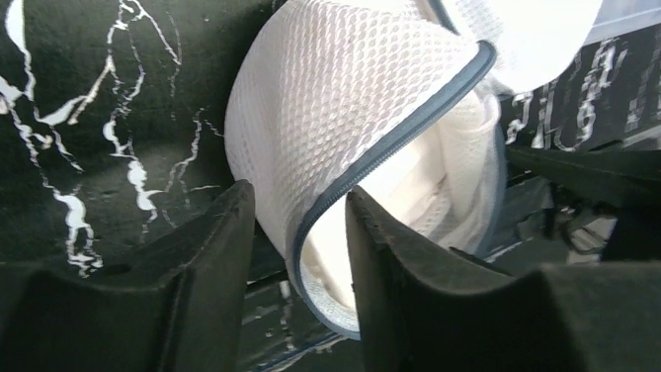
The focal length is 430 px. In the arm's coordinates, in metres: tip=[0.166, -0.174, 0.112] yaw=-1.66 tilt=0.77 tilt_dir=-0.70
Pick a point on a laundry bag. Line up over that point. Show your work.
Laundry bag: at (383, 64)
Spot straight below the gripper: (246, 153)
Offset right in the image ≈ 0.038 m
Offset up in the image ≈ 0.042 m
Image right, in the arm's axes = (cos(yaw), sin(yaw)) = (cos(-1.66), sin(-1.66)) = (-0.089, -0.996)
Image up, in the arm's axes = (-sin(yaw), cos(yaw)) = (0.996, -0.089)
Move = offset right × image right + offset up × image up = 0.038 × (-0.089, -0.996) + 0.042 × (0.996, -0.089) = (0.038, -0.042) m
Goal = tip + move = (0.166, -0.174) + (0.038, -0.042) = (0.204, -0.216) m
Length of the move = √(0.038² + (-0.042)²) = 0.057 m
Already lined up (within 0.02 m)? 0.057 ≥ 0.02, so no
